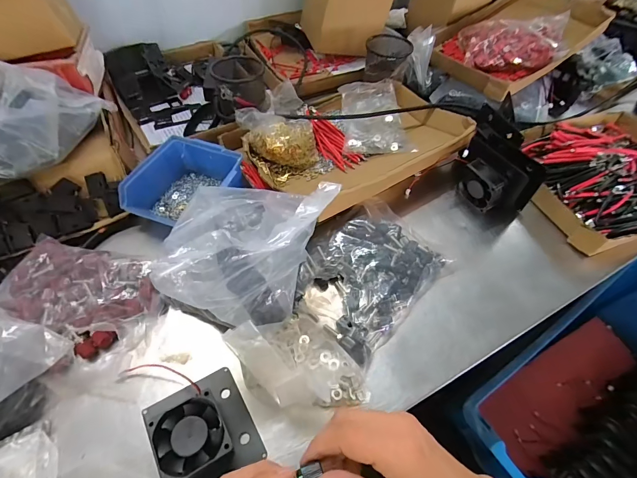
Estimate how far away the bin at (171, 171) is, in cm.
46.7
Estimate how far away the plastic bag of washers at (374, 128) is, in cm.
57.4
